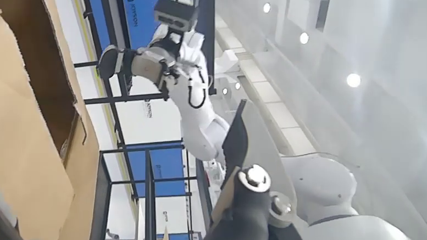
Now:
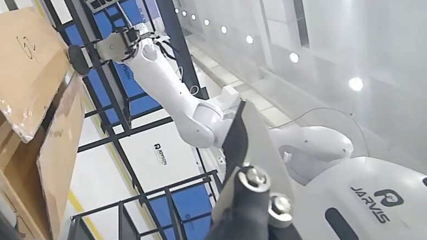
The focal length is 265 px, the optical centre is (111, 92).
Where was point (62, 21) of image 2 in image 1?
out of view
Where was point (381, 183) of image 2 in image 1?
out of view
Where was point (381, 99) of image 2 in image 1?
[372, 102]
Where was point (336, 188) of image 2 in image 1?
out of view
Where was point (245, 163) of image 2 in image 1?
on the gripper
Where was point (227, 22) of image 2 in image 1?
out of view
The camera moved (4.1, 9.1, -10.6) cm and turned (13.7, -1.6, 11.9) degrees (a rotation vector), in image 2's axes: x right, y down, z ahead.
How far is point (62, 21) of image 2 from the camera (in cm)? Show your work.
Same point in image 1: out of view, so can't triangulate
Estimated depth ~ 324.5 cm
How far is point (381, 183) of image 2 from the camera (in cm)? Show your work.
Same point in image 1: out of view, so can't triangulate
Estimated depth ~ 37.5 cm
